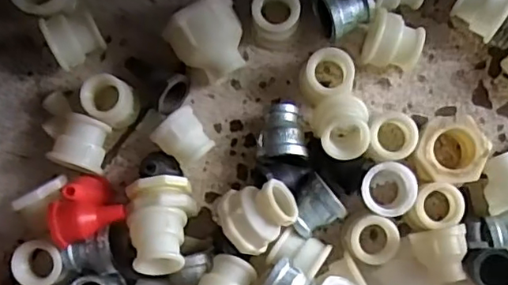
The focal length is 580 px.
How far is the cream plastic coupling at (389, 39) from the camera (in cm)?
45.3
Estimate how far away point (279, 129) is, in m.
0.437
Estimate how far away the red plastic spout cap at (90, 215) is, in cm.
43.4
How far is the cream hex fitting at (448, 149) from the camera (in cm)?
45.2
